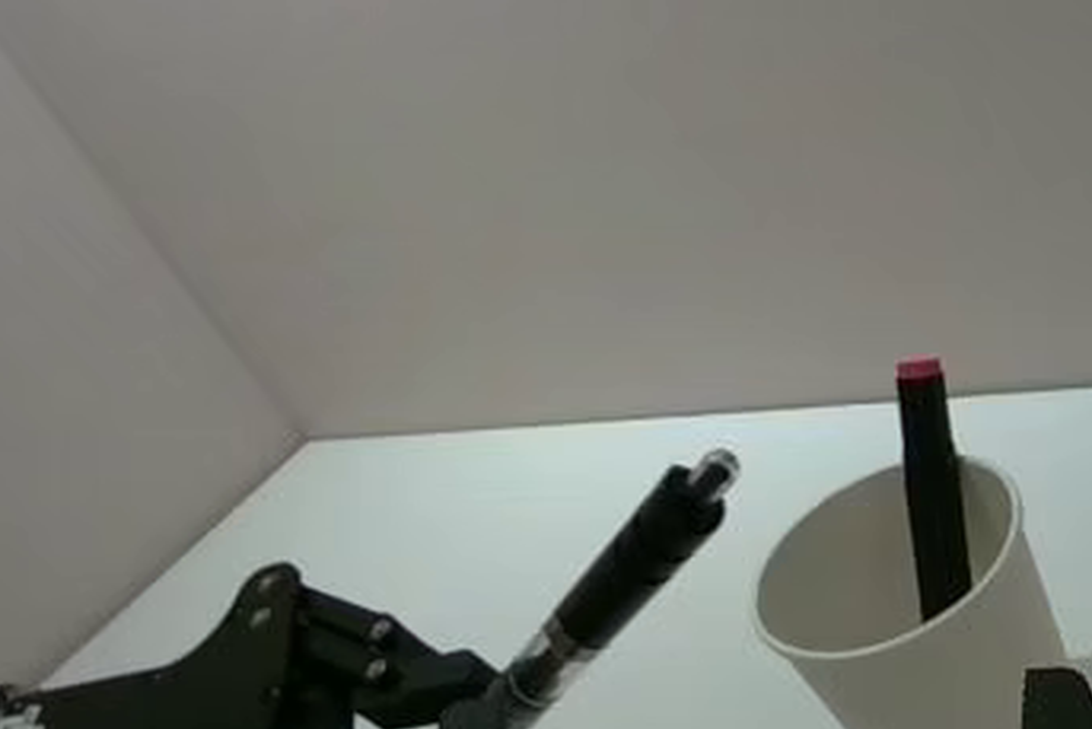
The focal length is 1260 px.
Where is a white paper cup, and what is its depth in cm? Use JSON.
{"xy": [928, 695], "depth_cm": 35.6}
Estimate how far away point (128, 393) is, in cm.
95.3
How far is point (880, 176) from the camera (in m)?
0.592
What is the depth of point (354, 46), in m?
0.718
